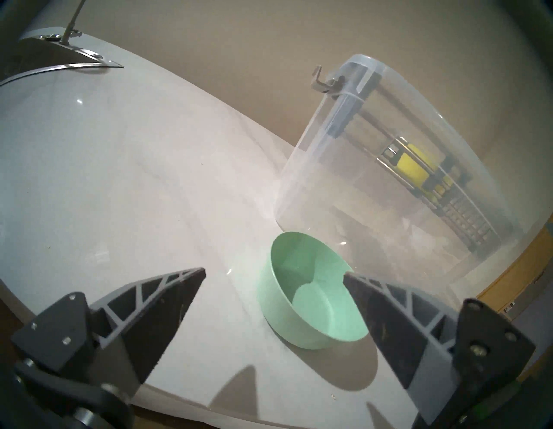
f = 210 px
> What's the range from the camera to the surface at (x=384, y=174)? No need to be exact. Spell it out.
Twenty-five centimetres
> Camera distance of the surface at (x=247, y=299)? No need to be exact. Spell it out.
Eighteen centimetres
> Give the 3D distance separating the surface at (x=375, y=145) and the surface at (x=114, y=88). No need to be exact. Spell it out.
Forty-nine centimetres
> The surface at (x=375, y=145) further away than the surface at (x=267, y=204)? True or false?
False
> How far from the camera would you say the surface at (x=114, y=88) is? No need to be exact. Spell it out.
Thirty-six centimetres
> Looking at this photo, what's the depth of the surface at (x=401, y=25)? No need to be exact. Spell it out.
Seventy-seven centimetres
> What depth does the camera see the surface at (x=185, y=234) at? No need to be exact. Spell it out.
Twenty centimetres
